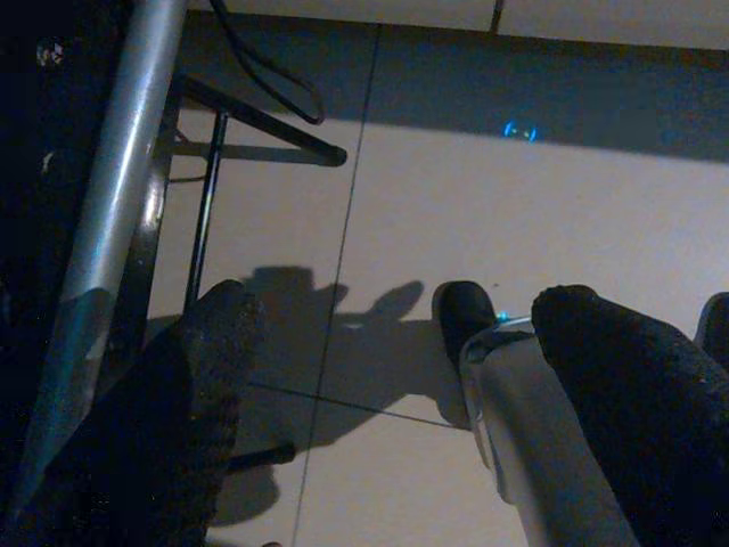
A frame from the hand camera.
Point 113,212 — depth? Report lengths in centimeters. Around 20.9 cm.
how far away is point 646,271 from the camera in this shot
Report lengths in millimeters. That's 561 mm.
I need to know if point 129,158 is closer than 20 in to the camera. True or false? true
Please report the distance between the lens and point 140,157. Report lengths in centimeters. Its depth is about 21.4 cm.
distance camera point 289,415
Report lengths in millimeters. Around 641 mm.
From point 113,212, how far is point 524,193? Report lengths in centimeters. Roughly 49.4 cm in a straight line.
